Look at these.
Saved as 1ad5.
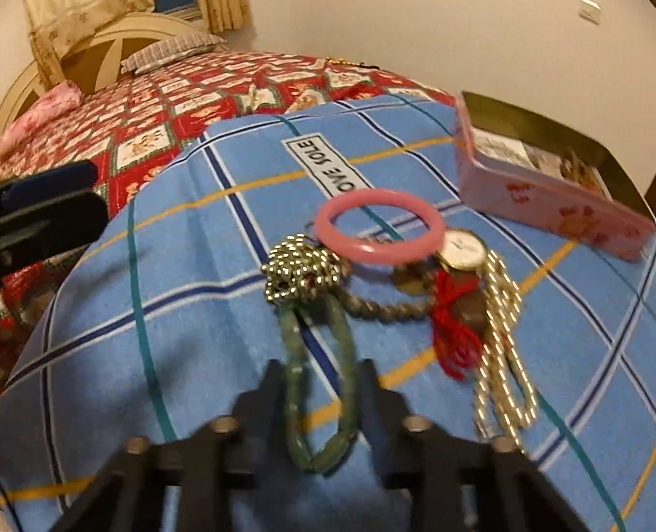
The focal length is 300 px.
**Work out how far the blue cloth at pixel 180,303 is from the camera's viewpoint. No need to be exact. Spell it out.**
Fourteen centimetres.

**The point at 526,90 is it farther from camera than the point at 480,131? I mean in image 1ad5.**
Yep.

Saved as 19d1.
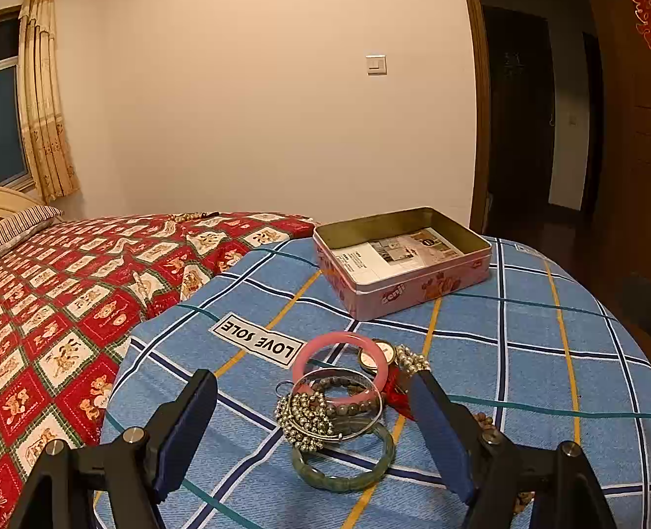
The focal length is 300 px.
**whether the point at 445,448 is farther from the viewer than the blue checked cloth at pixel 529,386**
Nope.

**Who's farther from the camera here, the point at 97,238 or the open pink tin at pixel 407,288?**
The point at 97,238.

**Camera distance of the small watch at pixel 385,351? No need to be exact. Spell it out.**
Twenty-six centimetres.

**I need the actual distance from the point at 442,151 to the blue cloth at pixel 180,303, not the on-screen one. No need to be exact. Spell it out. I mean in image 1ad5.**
Twenty-five centimetres.

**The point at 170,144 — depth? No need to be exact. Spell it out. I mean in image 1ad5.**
Thirty centimetres.

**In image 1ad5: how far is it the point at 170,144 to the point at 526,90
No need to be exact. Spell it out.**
One hundred thirty-three centimetres.

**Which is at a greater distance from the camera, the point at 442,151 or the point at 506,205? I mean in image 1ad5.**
The point at 442,151.

